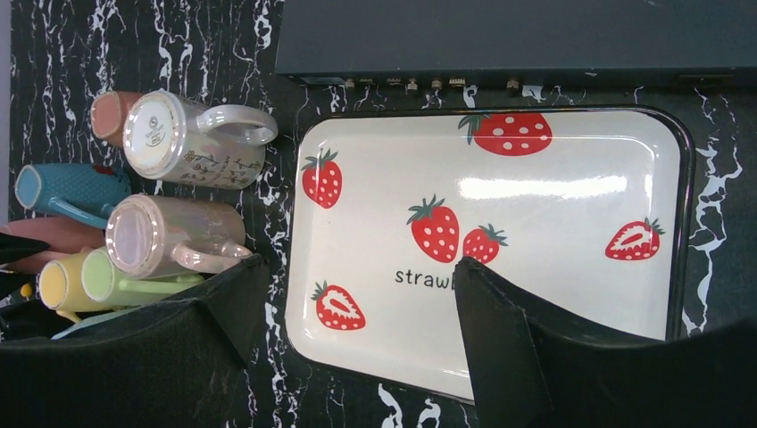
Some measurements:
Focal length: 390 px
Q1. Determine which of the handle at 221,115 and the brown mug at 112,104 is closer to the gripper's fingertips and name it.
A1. the handle

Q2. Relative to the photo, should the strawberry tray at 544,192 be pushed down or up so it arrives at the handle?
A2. up

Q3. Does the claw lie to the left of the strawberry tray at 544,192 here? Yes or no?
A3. yes

